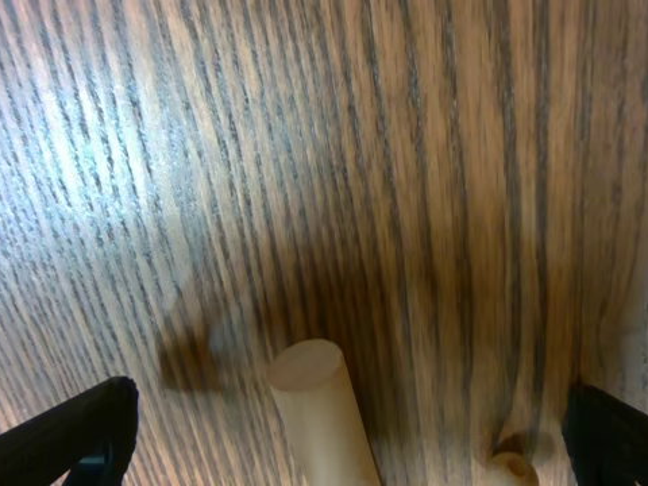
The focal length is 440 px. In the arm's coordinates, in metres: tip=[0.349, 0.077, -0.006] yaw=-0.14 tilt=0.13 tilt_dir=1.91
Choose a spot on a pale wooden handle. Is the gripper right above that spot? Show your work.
Pale wooden handle: pixel (308, 375)
Where the gripper would land: (350, 399)
Gap right in the image ~ -0.008 m
Gap up in the image ~ 0.013 m
Image right, in the arm's axes = (cos(yaw), sin(yaw)) = (cos(-0.14), sin(-0.14)) = (0.990, -0.140)
Image up, in the arm's axes = (-sin(yaw), cos(yaw)) = (0.140, 0.990)
Move = gap right * image right + gap up * image up = -0.008 * (0.990, -0.140) + 0.013 * (0.140, 0.990) = (-0.006, 0.014) m
Target = tip + move = (0.349, 0.077) + (-0.006, 0.014) = (0.343, 0.091) m
Distance to move = sqrt((-0.006)**2 + 0.014**2) = 0.015 m
Lined up (within 0.02 m)? 0.015 < 0.02, so yes
